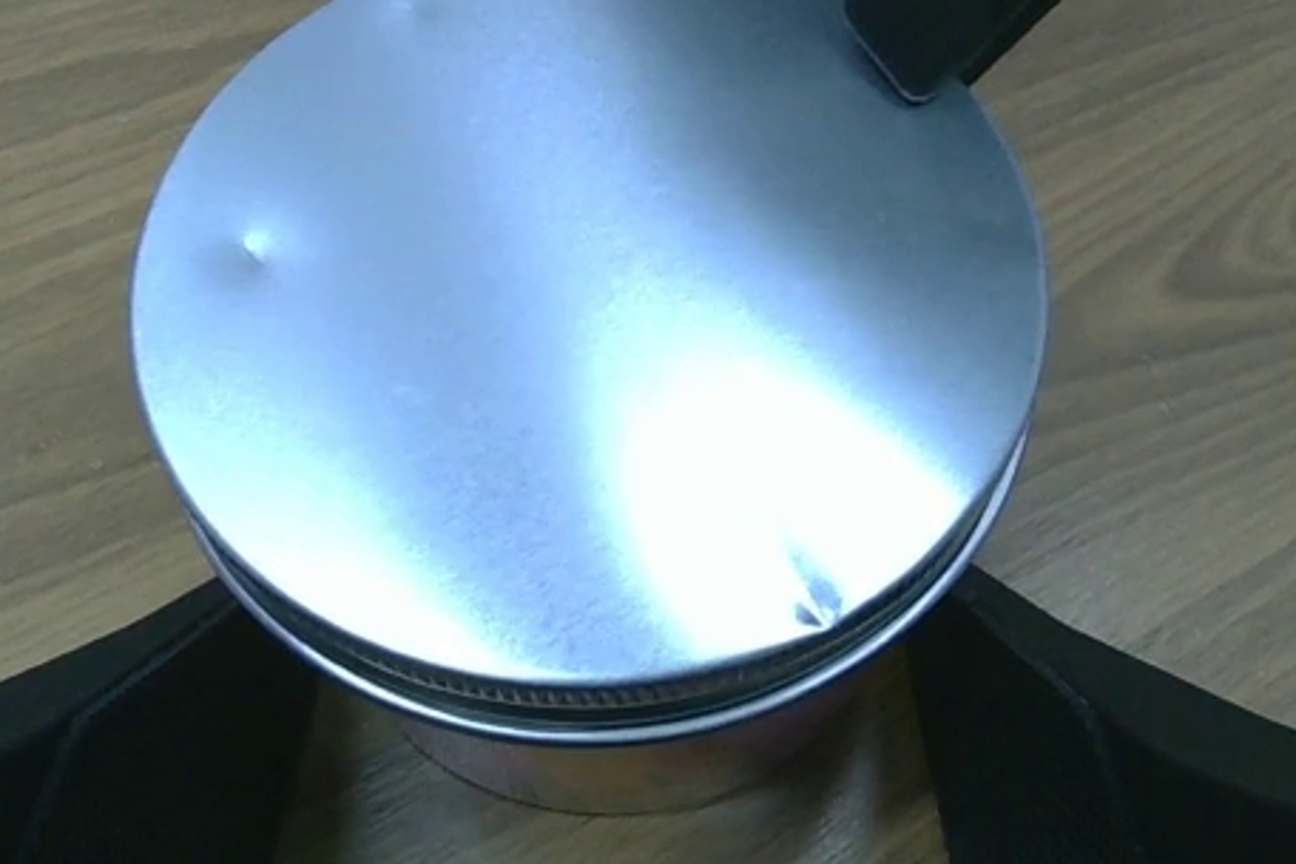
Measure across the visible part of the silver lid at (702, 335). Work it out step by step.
Real size: about 7.8 cm
Edge pixels: (135, 335), (1041, 335)
Size in pixels = 1041 - 135 = 906 px
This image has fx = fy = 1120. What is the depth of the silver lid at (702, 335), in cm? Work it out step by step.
Distance from the camera = focal length * real size / size in pixels = 1120 * 7.8 / 906 = 9.6 cm
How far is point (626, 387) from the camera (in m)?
0.09
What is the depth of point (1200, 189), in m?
0.20
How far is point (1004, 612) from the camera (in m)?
0.11
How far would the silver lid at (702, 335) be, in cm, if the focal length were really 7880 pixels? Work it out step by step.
Distance from the camera = focal length * real size / size in pixels = 7880 * 7.8 / 906 = 67.8 cm
